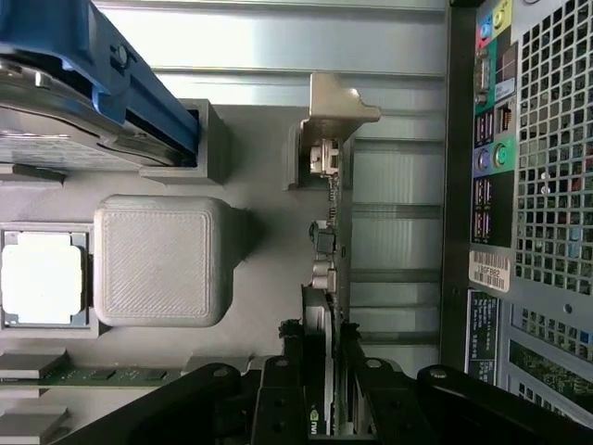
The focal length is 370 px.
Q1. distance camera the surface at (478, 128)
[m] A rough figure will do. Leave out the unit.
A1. 0.20

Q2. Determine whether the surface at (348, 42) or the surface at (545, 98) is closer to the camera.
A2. surface at (545, 98)

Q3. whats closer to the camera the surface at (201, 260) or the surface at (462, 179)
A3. surface at (201, 260)

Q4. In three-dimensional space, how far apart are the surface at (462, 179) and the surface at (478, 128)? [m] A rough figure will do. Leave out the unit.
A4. 0.03

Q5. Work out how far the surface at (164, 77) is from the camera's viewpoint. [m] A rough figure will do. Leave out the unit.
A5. 0.22

